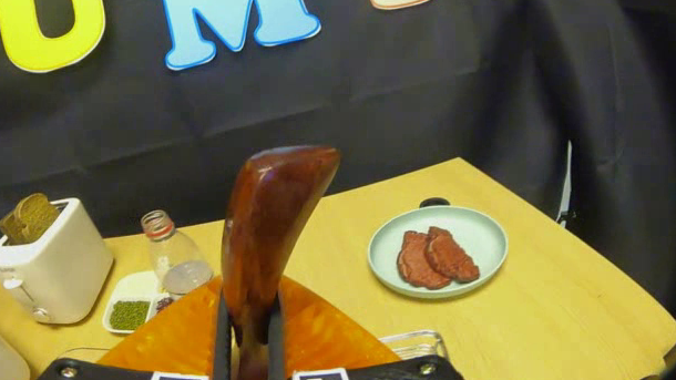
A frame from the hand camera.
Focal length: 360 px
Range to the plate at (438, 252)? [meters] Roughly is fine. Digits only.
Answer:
0.49
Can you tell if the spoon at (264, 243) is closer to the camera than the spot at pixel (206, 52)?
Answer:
Yes
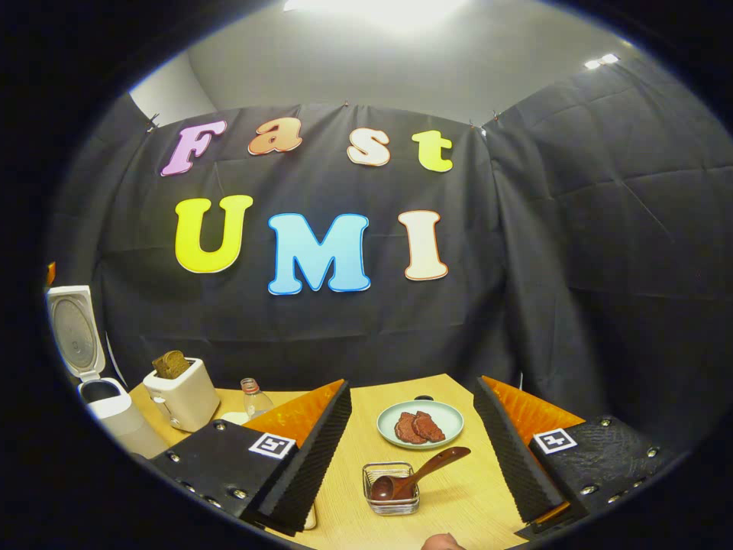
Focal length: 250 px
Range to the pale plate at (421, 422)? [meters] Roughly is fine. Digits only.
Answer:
0.44
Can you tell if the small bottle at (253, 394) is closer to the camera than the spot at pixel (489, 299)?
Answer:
Yes
